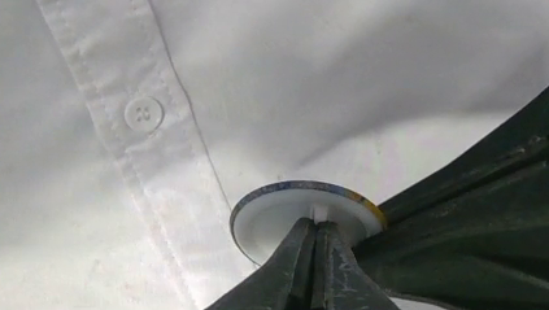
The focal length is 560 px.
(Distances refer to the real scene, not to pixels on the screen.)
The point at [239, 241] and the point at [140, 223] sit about 4.8 cm from each other.
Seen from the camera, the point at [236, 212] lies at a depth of 14.9 cm.
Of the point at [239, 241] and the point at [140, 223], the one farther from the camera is the point at [140, 223].
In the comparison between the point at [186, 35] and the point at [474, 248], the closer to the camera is the point at [474, 248].
